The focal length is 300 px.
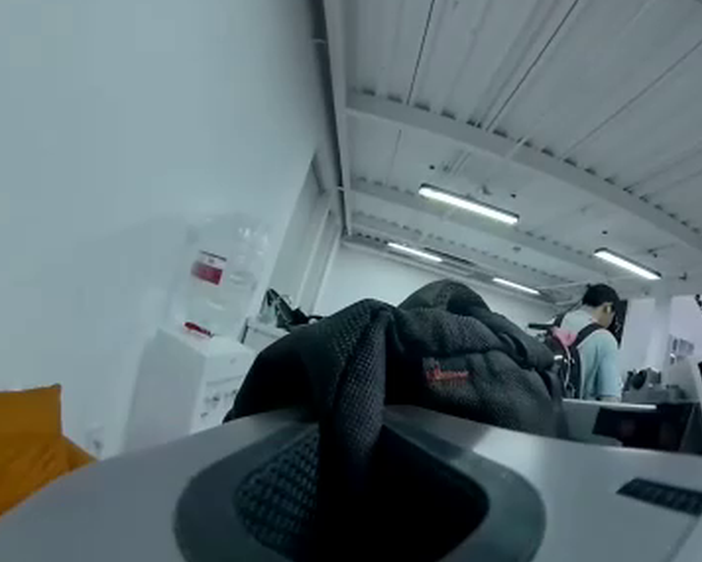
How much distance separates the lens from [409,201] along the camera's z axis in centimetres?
387.2

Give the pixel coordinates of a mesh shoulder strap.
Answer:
(351,511)

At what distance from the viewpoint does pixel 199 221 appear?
1.17m

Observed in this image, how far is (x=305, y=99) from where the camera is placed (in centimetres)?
189.1

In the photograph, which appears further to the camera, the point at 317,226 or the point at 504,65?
the point at 317,226

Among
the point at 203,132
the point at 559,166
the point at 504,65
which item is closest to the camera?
the point at 203,132

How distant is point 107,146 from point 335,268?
4027 millimetres

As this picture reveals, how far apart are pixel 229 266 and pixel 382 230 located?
357.2cm

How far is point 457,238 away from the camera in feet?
14.38

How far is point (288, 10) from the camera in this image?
1164mm

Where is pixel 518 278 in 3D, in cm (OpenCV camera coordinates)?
(270.8, -1.7, 445.1)

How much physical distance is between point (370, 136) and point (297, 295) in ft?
7.28

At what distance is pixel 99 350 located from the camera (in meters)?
0.78

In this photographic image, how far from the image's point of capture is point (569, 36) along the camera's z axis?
3.711 ft

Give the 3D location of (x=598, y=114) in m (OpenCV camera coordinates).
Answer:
(1.797, -1.164, 1.575)

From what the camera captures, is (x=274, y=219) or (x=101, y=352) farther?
(x=274, y=219)

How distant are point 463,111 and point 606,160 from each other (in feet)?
4.44

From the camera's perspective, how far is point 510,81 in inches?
64.95
